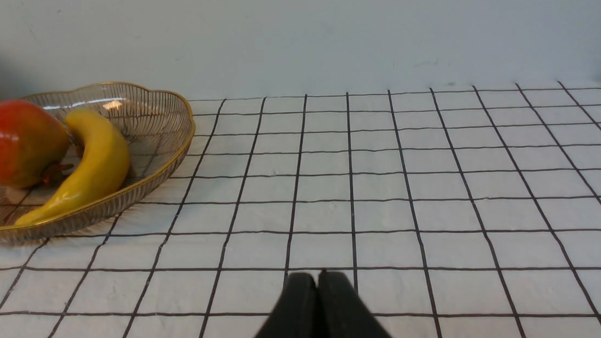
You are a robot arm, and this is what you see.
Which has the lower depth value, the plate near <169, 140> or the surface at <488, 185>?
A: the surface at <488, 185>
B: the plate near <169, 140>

A

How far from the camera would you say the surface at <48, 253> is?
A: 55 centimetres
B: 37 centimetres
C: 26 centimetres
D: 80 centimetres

B

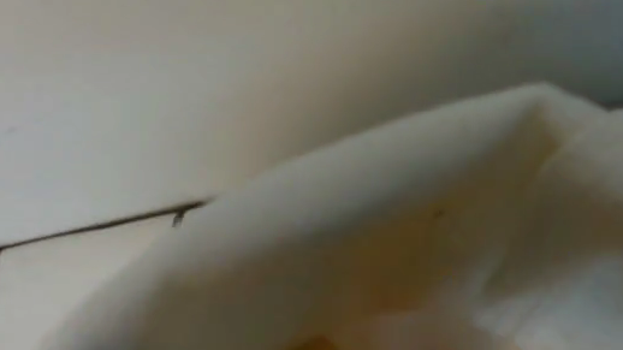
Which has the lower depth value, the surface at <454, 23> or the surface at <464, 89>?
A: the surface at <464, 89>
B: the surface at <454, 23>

B

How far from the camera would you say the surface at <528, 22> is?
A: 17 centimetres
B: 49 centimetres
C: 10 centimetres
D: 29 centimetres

A

